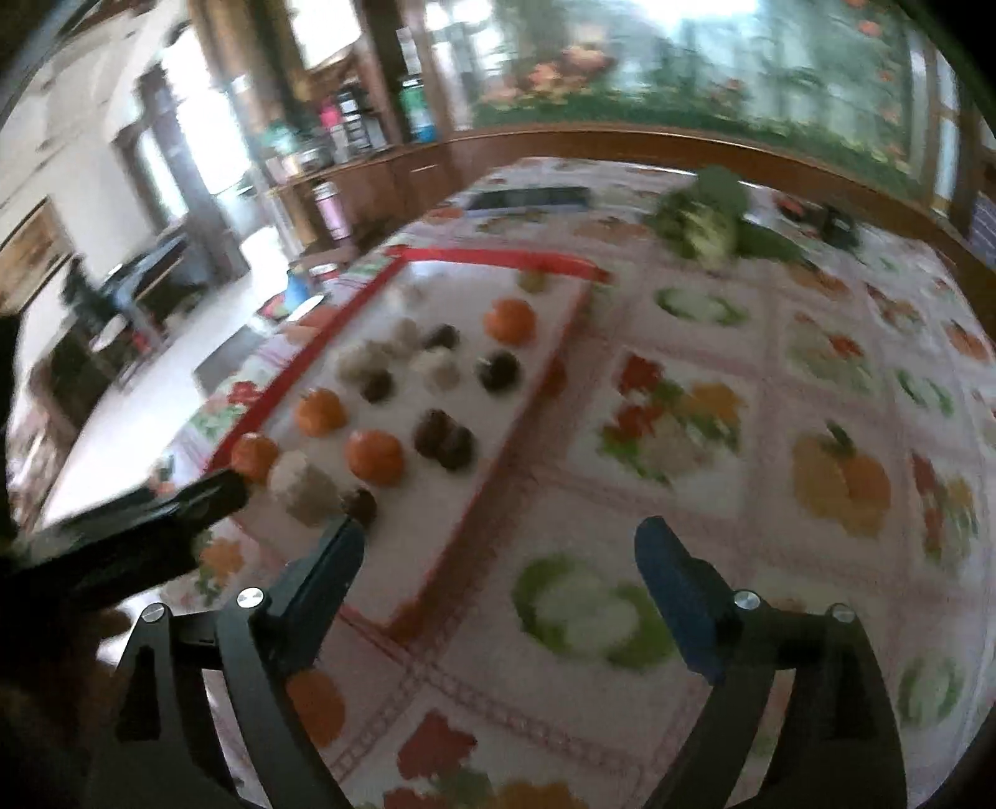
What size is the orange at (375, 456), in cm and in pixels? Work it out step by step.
Real size ~ 3.2 cm
Opposite edges: (375, 429), (375, 486)
Apparent size = 486 - 429 = 57 px
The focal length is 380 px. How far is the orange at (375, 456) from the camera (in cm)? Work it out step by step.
Distance from the camera = focal length * real size / apparent size = 380 * 3.2 / 57 = 21.3 cm
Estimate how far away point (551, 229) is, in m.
0.391
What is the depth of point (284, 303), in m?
1.930
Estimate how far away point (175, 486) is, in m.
0.246
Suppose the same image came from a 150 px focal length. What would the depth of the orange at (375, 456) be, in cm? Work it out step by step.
Distance from the camera = focal length * real size / apparent size = 150 * 3.2 / 57 = 8.4 cm
